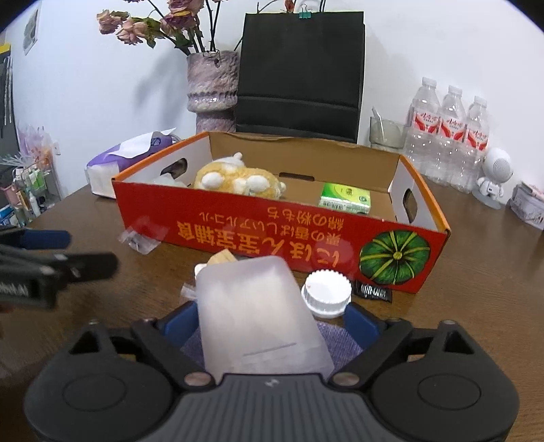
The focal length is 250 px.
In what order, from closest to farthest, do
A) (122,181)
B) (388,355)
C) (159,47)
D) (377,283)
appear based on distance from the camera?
1. (388,355)
2. (377,283)
3. (122,181)
4. (159,47)

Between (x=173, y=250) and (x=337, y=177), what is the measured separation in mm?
276

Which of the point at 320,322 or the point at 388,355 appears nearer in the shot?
the point at 388,355

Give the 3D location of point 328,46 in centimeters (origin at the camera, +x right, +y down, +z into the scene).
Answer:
(10.3, -36.9, 35.4)

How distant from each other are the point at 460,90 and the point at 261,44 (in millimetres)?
427

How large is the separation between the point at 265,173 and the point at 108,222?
0.740ft

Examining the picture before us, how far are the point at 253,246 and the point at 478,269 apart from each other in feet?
0.90

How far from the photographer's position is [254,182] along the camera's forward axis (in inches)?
10.69

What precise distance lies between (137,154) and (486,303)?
1.613ft

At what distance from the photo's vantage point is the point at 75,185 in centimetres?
114.9

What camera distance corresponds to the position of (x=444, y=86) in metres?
0.38

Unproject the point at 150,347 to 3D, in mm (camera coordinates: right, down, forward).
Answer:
(-38, 32, 67)

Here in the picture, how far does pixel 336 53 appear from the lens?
0.36 meters

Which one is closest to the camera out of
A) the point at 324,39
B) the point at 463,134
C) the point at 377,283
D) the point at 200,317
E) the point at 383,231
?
the point at 200,317

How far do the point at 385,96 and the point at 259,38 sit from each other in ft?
0.99

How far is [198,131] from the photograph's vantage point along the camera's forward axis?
22.04 inches

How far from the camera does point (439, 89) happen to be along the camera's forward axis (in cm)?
38.8

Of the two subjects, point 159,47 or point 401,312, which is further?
point 159,47

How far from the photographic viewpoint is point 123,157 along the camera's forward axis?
1.026 ft

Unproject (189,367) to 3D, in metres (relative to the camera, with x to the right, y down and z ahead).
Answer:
(-0.023, 0.033, 0.060)

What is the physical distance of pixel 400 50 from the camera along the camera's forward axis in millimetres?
375

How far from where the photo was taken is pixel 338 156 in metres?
0.37
